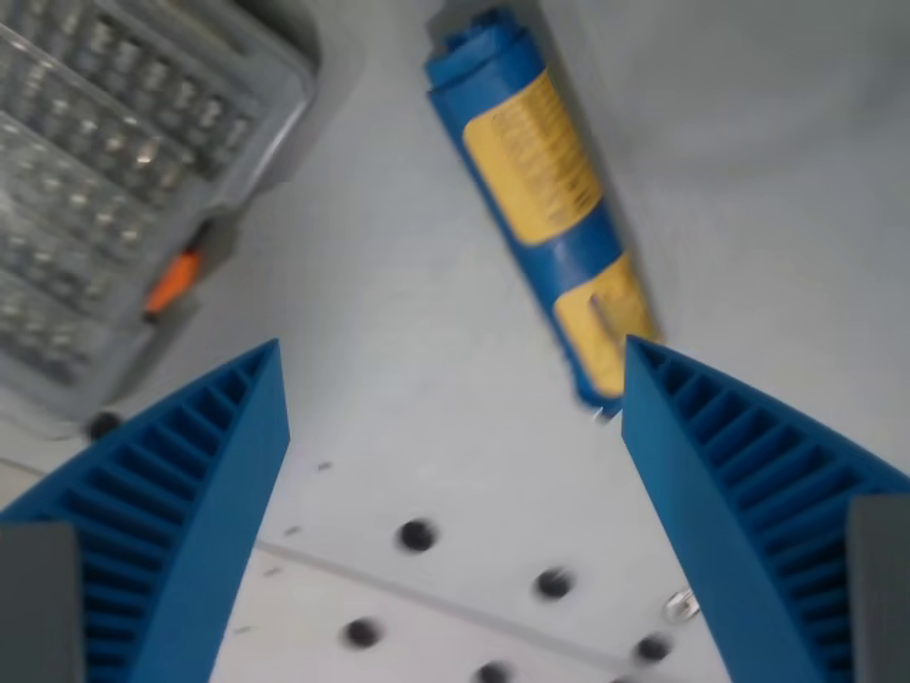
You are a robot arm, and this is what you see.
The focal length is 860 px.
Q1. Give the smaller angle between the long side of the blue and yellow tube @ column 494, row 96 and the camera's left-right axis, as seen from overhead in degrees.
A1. 63

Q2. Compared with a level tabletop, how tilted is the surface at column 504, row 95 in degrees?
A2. 5

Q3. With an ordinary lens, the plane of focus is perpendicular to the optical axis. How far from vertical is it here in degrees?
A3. 65

